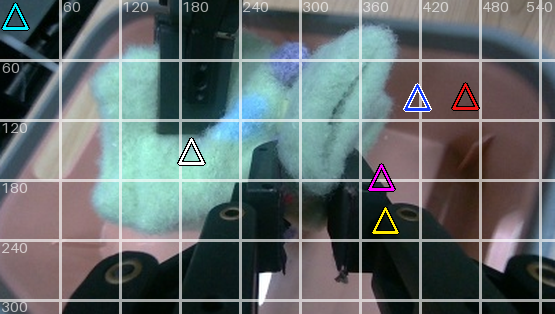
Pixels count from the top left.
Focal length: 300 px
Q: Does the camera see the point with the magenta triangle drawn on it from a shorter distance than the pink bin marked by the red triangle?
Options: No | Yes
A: No
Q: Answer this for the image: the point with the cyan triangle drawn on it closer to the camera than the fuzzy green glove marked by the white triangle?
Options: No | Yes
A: No
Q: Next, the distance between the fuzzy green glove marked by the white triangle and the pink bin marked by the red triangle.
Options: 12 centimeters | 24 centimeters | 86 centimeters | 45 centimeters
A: 12 centimeters
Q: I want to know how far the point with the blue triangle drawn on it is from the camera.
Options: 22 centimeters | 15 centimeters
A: 15 centimeters
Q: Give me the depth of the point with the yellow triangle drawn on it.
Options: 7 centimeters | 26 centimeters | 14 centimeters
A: 7 centimeters
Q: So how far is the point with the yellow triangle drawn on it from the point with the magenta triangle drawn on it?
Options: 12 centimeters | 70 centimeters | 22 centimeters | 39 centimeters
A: 12 centimeters
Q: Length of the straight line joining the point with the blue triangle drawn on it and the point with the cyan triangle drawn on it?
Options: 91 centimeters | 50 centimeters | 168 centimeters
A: 168 centimeters
